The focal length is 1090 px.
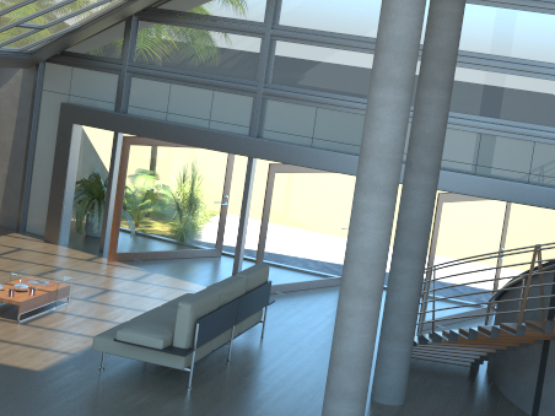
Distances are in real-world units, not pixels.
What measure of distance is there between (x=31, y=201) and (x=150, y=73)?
127 inches

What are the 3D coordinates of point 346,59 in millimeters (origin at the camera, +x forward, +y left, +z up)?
(15758, -1011, 2167)

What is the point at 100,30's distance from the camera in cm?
1705

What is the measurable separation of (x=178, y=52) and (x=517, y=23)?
206 inches

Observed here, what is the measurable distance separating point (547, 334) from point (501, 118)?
5.18m

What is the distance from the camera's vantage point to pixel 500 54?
15060 millimetres

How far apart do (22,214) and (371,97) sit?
10.5m

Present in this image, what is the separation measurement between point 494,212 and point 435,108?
5.36 metres

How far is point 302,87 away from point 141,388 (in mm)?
6146

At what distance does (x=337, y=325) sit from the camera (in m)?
9.59

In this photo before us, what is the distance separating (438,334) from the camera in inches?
458

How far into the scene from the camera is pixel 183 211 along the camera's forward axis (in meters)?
17.9

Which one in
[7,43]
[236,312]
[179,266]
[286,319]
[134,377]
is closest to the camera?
[134,377]

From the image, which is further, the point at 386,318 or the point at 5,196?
the point at 5,196

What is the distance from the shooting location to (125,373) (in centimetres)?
1180

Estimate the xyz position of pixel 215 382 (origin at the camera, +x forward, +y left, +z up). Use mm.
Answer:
(11906, 661, -1872)

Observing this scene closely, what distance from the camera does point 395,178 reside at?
935 cm

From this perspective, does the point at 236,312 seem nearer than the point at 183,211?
Yes

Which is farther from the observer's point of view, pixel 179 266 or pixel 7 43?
pixel 179 266

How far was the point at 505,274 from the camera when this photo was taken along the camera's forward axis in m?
20.5

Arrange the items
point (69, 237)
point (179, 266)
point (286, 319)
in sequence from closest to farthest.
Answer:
point (286, 319)
point (179, 266)
point (69, 237)

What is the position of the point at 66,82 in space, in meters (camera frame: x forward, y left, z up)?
(17.87, 3.42, 2.05)

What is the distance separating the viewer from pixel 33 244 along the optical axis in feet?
57.7
